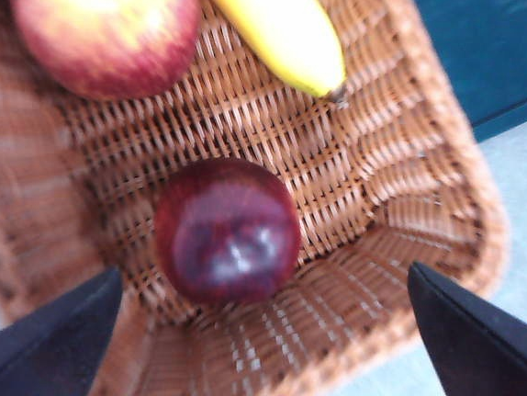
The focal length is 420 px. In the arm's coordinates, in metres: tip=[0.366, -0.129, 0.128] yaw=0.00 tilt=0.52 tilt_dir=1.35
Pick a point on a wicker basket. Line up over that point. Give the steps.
Wicker basket: pixel (398, 186)
Going straight down, the gripper lands at: (259, 268)
Gap right in the picture: about 0.075 m
Gap up in the picture: about 0.037 m
Picture right, in the arm's axes = (cos(yaw), sin(yaw)) = (cos(0.00), sin(0.00)) = (1.000, 0.000)
Picture up, in the arm's axes = (-sin(yaw), cos(yaw)) = (0.000, 1.000)
Move = gap right * picture right + gap up * picture up = 0.075 * (1.000, 0.000) + 0.037 * (0.000, 1.000) = (0.075, 0.037) m
New position = tip + move = (0.366, -0.129) + (0.075, 0.037) = (0.441, -0.092) m
Length of the move = sqrt(0.075^2 + 0.037^2) = 0.084 m
Already lined up (within 0.02 m)? 0.084 >= 0.02, so no
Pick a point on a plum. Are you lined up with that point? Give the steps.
Plum: pixel (228, 230)
Going straight down, the gripper lands at: (259, 268)
Gap right in the picture: about -0.011 m
Gap up in the picture: about 0.015 m
Picture right, in the arm's axes = (cos(yaw), sin(yaw)) = (cos(0.00), sin(0.00)) = (1.000, 0.000)
Picture up, in the arm's axes = (-sin(yaw), cos(yaw)) = (0.000, 1.000)
Move = gap right * picture right + gap up * picture up = -0.011 * (1.000, 0.000) + 0.015 * (0.000, 1.000) = (-0.011, 0.015) m
New position = tip + move = (0.366, -0.129) + (-0.011, 0.015) = (0.355, -0.114) m
Length of the move = sqrt((-0.011)^2 + 0.015^2) = 0.019 m
Lined up (within 0.02 m)? 0.019 < 0.02, so yes
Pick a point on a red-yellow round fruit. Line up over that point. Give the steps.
Red-yellow round fruit: pixel (104, 24)
Going straight down, the gripper lands at: (259, 268)
Gap right in the picture: about -0.055 m
Gap up in the picture: about 0.087 m
Picture right, in the arm's axes = (cos(yaw), sin(yaw)) = (cos(0.00), sin(0.00)) = (1.000, 0.000)
Picture up, in the arm's axes = (-sin(yaw), cos(yaw)) = (0.000, 1.000)
Move = gap right * picture right + gap up * picture up = -0.055 * (1.000, 0.000) + 0.087 * (0.000, 1.000) = (-0.055, 0.087) m
New position = tip + move = (0.366, -0.129) + (-0.055, 0.087) = (0.311, -0.042) m
Length of the move = sqrt((-0.055)^2 + 0.087^2) = 0.103 m
Already lined up (within 0.02 m)? 0.103 >= 0.02, so no
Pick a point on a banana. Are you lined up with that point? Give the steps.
Banana: pixel (274, 18)
Going straight down, the gripper lands at: (259, 268)
Gap right in the picture: about 0.009 m
Gap up in the picture: about 0.107 m
Picture right, in the arm's axes = (cos(yaw), sin(yaw)) = (cos(0.00), sin(0.00)) = (1.000, 0.000)
Picture up, in the arm's axes = (-sin(yaw), cos(yaw)) = (0.000, 1.000)
Move = gap right * picture right + gap up * picture up = 0.009 * (1.000, 0.000) + 0.107 * (0.000, 1.000) = (0.009, 0.107) m
New position = tip + move = (0.366, -0.129) + (0.009, 0.107) = (0.375, -0.022) m
Length of the move = sqrt(0.009^2 + 0.107^2) = 0.107 m
Lined up (within 0.02 m)? 0.107 >= 0.02, so no
